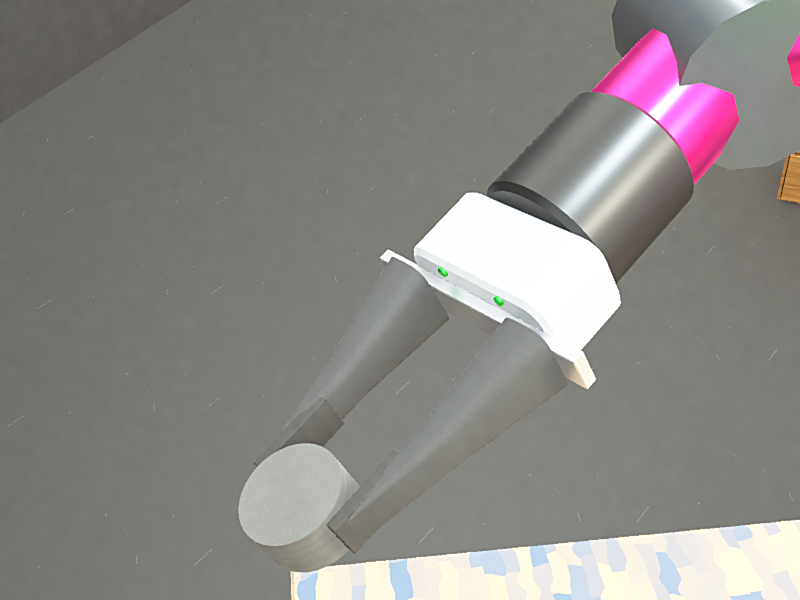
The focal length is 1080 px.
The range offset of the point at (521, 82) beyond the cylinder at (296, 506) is 2.62 m.
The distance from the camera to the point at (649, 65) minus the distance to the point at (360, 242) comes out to -1.96 m.
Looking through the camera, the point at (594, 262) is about 0.43 m away.
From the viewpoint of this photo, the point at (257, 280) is 2.32 m away.
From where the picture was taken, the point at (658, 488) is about 1.82 m away.
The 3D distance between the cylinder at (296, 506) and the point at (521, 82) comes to 2.74 m.
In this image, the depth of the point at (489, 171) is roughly 2.65 m.
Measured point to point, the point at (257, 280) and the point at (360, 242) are 0.26 m apart.
